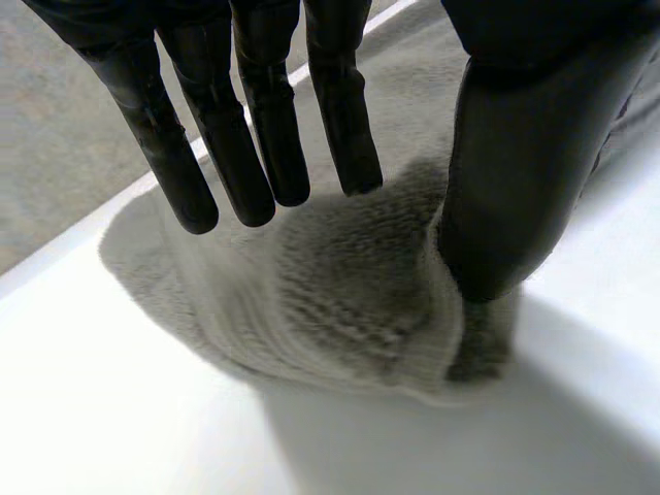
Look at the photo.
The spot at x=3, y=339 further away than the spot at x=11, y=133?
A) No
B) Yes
A) No

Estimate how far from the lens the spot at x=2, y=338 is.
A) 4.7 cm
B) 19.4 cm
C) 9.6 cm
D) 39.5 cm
D) 39.5 cm

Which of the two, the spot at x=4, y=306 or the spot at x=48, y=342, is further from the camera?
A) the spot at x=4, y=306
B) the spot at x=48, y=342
A) the spot at x=4, y=306

